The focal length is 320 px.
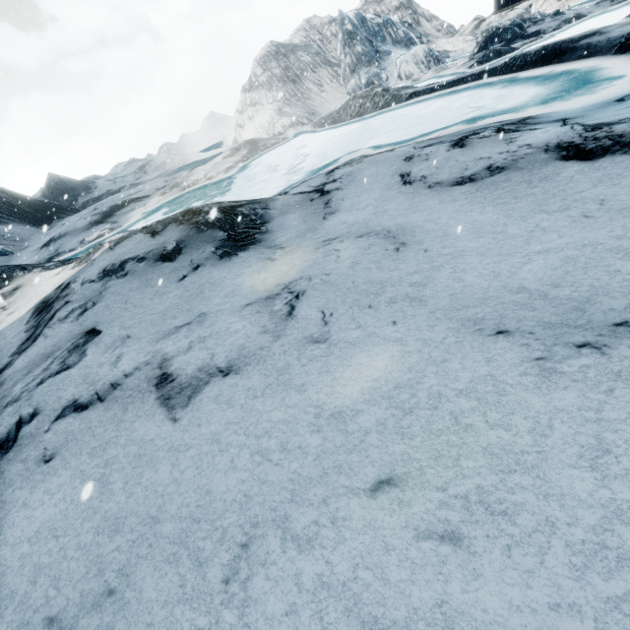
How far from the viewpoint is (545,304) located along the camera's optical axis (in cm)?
240

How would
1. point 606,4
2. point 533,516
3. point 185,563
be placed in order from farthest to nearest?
point 606,4 > point 185,563 > point 533,516

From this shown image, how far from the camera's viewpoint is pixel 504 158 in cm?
444

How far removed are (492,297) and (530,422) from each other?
1.21 metres

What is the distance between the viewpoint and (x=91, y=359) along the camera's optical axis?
3.94 meters

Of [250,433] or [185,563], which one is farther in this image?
[250,433]

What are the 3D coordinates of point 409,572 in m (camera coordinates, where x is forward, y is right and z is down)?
(1.42, 0.43, 1.16)

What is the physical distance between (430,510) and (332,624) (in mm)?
661

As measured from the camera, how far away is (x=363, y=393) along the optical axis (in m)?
2.30

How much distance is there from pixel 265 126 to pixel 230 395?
22757mm

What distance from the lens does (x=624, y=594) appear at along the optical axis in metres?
1.16

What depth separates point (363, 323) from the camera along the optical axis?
289 centimetres

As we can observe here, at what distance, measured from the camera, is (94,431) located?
3.03m

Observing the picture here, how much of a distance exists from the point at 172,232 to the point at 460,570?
6799mm

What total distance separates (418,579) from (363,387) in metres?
1.15

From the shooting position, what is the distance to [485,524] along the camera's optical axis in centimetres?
146

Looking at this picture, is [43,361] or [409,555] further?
[43,361]

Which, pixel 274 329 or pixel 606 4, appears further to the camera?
pixel 606 4

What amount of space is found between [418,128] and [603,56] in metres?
4.53

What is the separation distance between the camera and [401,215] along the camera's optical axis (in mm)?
4539

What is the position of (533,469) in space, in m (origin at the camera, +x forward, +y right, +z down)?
(1.57, 1.09, 0.77)

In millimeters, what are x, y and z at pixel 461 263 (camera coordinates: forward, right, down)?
(3193, 1482, -524)

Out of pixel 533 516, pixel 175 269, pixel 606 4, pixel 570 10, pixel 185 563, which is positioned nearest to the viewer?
pixel 533 516
